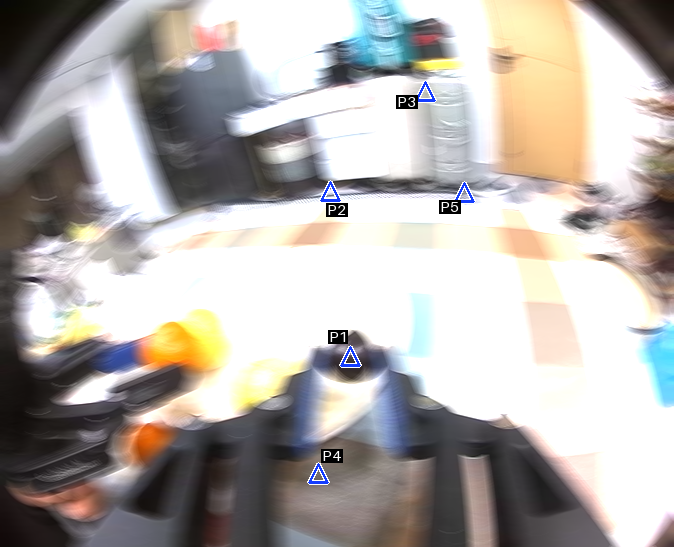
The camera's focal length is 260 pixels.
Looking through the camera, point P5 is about 5.0 feet away.
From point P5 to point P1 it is 5.8 feet.
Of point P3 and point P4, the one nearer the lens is point P4.
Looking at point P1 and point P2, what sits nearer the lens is point P1.
